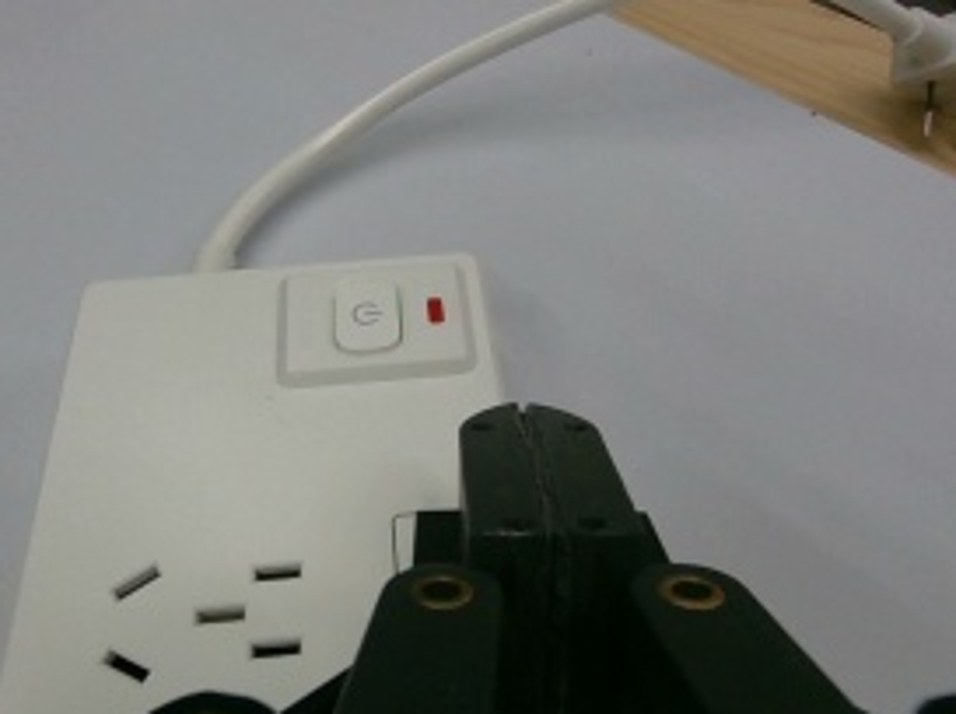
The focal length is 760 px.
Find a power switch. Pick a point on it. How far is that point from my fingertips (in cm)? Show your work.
Where the fingertips would meet: at (517, 464), depth: about 11.2 cm
Power switch: at (369, 302), depth: about 15.3 cm
Ahead = object depth - fingertip depth = 15.3 - 11.2 = 4.1 cm
Right of the fingertips: about -2.6 cm
Down from the fingertips: about -3.0 cm
Straight-line distance = sqrt(ahead^2 + right^2 + down^2) = sqrt(4.1^2 + (-2.6)^2 + (-3.0)^2) = 5.7 cm
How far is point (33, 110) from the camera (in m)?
0.231
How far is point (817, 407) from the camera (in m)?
0.172
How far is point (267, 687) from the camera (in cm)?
11.5
